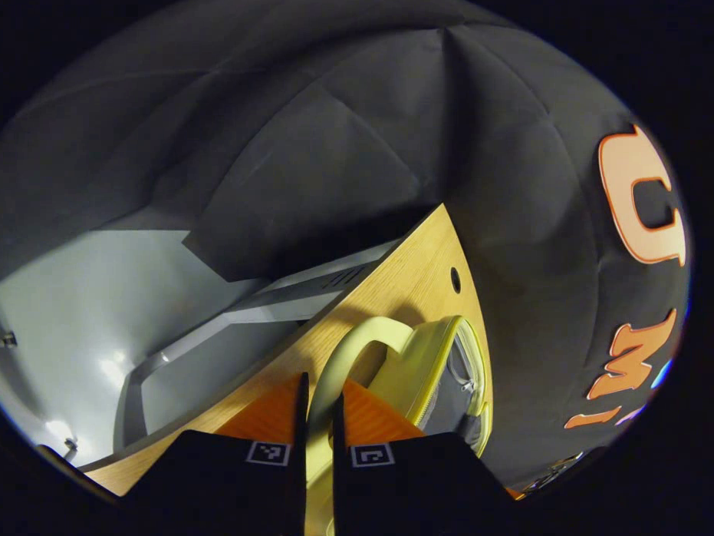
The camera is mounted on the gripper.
estimated 3D distance, the table at column 414, row 277 to the surface at column 302, row 205 ... 40.5 centimeters
estimated 3D distance, the surface at column 407, row 282 to the surface at column 185, row 281 ... 81.6 centimeters
nearer of the table at column 414, row 277 and the surface at column 381, row 187 ... the table at column 414, row 277
the surface at column 172, row 252/the surface at column 407, row 282 closer to camera ... the surface at column 407, row 282
the surface at column 185, row 281 observed depth ... 73.6 centimeters
distance from camera to the surface at column 302, row 205 ... 59.2 centimeters
3D dist the surface at column 393, row 396 to the surface at column 381, row 187 ... 49.1 centimeters
proximity winner the surface at column 358, row 203 vs the surface at column 393, row 396 ... the surface at column 393, row 396
